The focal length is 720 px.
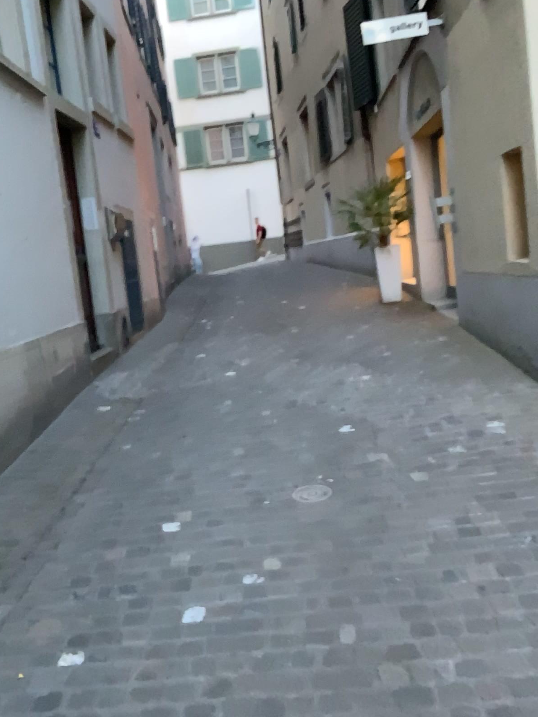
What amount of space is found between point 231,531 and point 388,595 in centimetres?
84

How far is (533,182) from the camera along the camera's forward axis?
14.3 ft

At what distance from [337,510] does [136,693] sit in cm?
134

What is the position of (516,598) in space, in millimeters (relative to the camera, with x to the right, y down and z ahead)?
(818, 794, 2455)

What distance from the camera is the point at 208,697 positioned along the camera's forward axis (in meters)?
2.13

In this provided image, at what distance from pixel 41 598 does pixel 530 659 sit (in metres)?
1.71

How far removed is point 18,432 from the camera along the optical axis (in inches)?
174

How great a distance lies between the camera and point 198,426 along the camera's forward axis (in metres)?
4.70

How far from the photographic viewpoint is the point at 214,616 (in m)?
2.53

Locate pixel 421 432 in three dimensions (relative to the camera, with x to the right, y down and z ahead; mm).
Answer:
(866, 421, 4163)

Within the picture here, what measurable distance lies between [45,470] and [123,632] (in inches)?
72.3

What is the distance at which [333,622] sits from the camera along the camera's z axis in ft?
7.97

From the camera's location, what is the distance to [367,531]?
3.04m

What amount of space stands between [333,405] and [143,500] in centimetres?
167

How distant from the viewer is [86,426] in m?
4.87

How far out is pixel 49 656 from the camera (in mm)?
2371

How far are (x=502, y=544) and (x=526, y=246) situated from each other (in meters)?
2.40

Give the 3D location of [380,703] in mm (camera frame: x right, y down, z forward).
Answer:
(306, 944, 2029)
